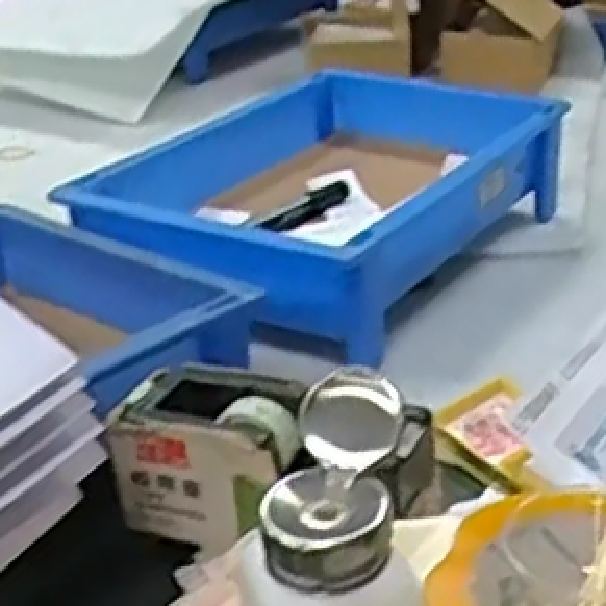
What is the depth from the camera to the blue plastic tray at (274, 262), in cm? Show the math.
Edges: (52, 198), (566, 105)
True size across the view ≈ 35.1 cm
Size in the image = √((566 - 52)² + (198 - 105)²) = 522 px
Focal length ≈ 1190 px
Depth = focal length · true size / size in the image = 1190 · 35.1 / 522 = 80.0 cm
